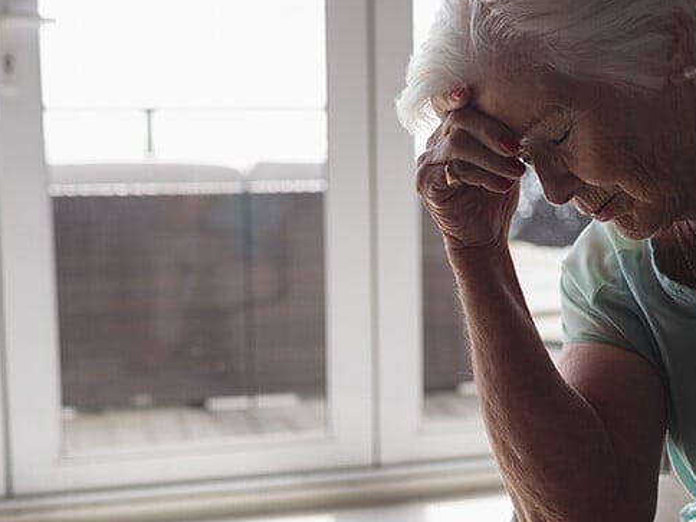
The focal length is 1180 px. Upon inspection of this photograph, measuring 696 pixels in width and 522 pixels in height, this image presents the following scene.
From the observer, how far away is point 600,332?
1.22 metres

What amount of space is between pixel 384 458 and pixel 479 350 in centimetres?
170

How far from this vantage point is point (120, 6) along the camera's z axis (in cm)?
262

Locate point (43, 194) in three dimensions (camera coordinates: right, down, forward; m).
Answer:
(-0.65, -0.14, 2.59)

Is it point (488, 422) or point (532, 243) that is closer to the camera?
point (488, 422)

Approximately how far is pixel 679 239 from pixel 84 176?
1.73m

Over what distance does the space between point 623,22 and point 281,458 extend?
6.32 feet

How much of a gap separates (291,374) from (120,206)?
1.86ft

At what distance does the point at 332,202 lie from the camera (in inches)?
108

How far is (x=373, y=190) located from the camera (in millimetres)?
2772

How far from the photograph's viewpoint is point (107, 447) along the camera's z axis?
2718mm

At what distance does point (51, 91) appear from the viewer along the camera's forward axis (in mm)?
2591

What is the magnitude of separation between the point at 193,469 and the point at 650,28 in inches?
76.6

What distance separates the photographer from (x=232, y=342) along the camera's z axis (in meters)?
2.82

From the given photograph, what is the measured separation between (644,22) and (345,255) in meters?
1.77

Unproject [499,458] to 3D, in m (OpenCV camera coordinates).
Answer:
(0.16, 0.20, 1.21)

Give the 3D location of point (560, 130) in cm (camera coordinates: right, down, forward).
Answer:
(20, -12, 108)

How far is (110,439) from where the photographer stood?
2.73 metres

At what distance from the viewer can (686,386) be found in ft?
3.78

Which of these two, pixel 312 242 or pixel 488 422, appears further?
pixel 312 242

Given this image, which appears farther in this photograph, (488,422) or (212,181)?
(212,181)
